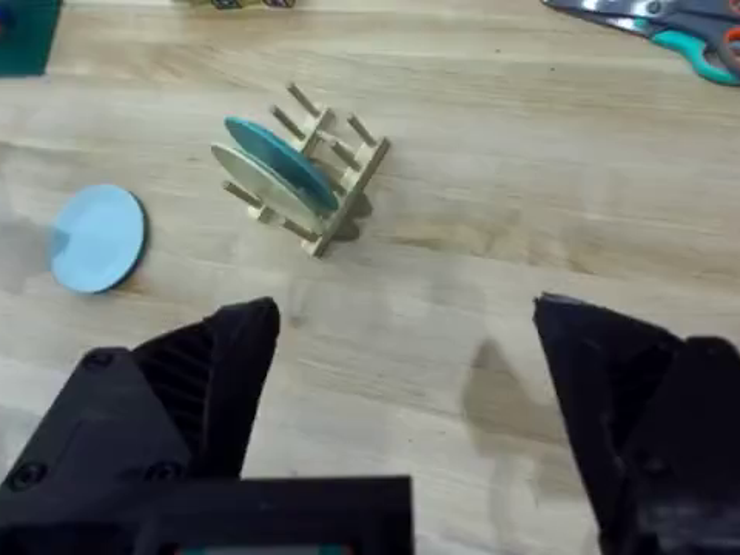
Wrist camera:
**Question:** depth from camera for pixel (289, 171)
Measure in mm.
**Answer:** 429 mm

**Question:** Need depth of the teal plate at pixel (275, 156) from the camera. Measure in mm.
**Answer:** 422 mm

**Question:** Depth of the scissors at pixel (703, 30) from the viewer, in mm?
**Answer:** 433 mm

